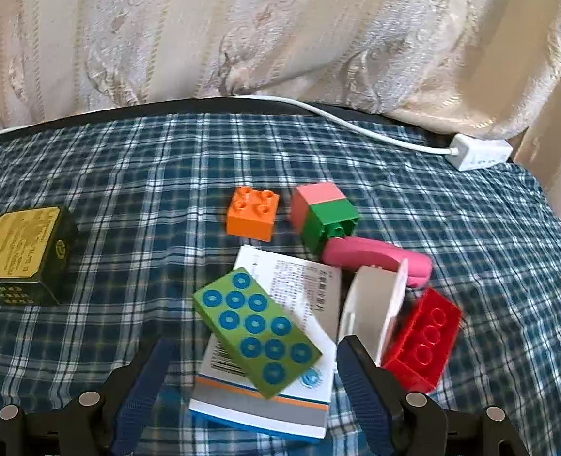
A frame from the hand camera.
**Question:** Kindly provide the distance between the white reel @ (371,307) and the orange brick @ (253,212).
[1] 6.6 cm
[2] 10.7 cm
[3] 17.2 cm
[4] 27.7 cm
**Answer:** [2] 10.7 cm

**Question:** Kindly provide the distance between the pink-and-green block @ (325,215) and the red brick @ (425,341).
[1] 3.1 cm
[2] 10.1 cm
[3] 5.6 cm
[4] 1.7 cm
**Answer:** [2] 10.1 cm

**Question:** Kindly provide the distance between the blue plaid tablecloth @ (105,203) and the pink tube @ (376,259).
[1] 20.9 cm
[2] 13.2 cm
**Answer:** [1] 20.9 cm

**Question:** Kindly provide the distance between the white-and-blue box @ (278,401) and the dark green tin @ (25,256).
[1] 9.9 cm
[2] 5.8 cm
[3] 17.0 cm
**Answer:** [3] 17.0 cm

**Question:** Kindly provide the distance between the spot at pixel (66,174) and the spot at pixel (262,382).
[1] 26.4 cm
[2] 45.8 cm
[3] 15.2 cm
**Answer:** [1] 26.4 cm

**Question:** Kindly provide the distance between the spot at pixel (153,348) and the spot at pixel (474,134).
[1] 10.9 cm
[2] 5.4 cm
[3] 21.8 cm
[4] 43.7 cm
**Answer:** [4] 43.7 cm

